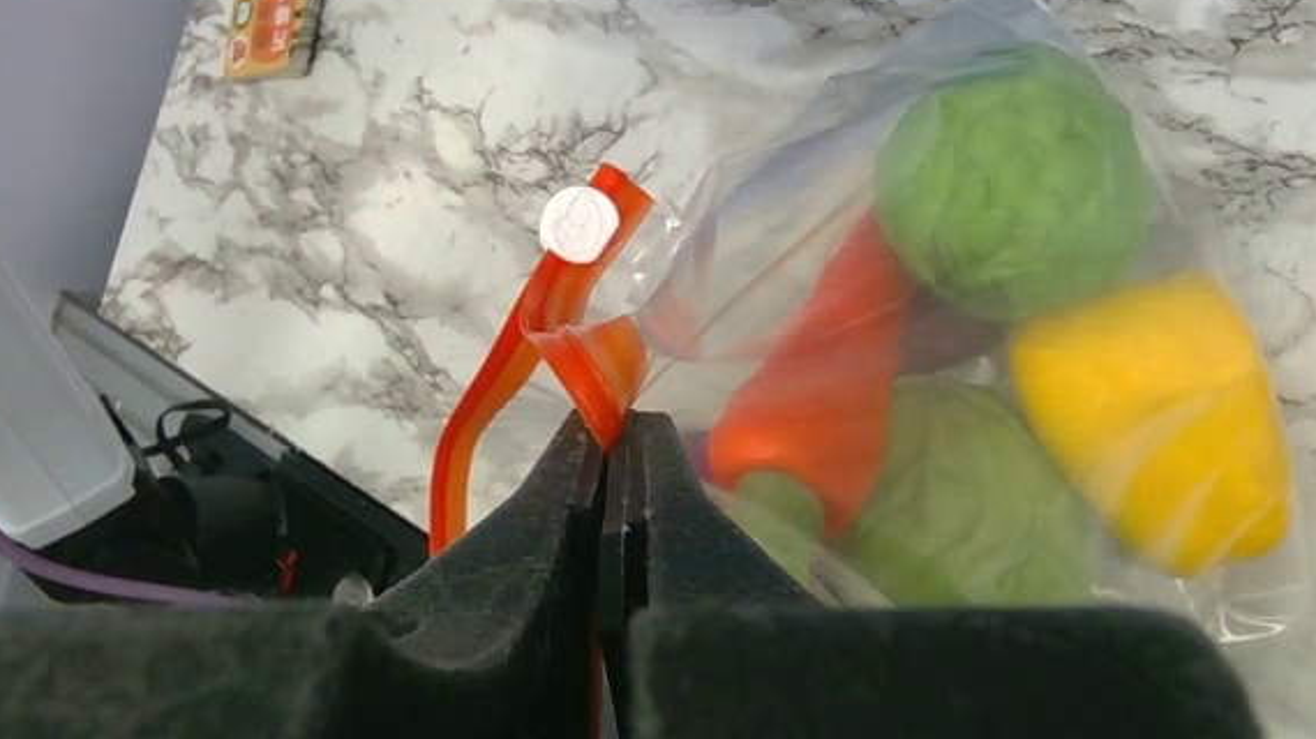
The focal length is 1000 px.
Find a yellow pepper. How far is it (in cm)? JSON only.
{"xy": [1153, 414], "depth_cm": 26.5}
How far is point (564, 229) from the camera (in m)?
0.20
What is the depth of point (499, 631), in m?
0.07
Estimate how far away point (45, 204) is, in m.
0.69
